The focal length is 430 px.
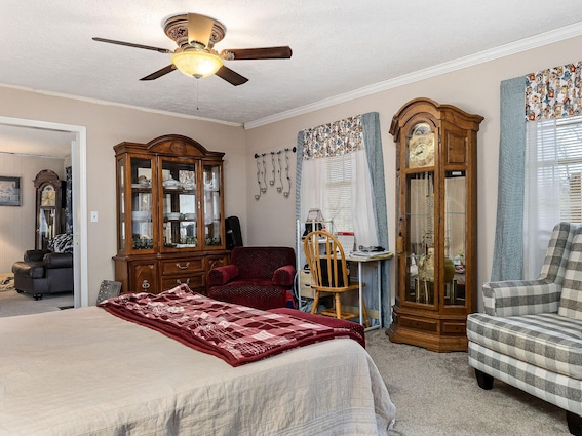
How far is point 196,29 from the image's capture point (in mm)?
2577

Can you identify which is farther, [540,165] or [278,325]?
[540,165]

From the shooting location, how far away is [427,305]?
3.62 m

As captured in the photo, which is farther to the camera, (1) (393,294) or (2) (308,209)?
(2) (308,209)

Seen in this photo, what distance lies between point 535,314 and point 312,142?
118 inches

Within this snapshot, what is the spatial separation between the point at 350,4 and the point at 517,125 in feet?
5.46

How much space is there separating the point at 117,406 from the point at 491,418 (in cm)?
201

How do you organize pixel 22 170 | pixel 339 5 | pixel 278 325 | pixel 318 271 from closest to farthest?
pixel 278 325 → pixel 339 5 → pixel 318 271 → pixel 22 170

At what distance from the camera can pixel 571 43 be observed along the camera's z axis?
123 inches

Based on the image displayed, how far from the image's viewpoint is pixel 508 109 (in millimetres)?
3433

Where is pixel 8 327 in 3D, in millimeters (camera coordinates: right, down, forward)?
(-1421, 553, 2163)

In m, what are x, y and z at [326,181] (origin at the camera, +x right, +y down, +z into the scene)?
(0.40, -0.41, 4.87)

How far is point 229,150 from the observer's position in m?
5.88

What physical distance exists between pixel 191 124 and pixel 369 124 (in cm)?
234

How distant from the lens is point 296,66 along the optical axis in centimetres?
373

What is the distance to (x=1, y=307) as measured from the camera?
18.2ft

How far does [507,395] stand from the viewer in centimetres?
266

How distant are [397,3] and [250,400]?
243 centimetres

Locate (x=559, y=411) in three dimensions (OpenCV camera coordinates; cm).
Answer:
(149, 108, 243)

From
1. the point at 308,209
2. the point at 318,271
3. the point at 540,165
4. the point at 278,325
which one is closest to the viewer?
the point at 278,325

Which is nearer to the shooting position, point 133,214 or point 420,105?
point 420,105

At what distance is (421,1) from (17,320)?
2973 mm

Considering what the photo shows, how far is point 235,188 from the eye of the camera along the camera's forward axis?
5959 millimetres
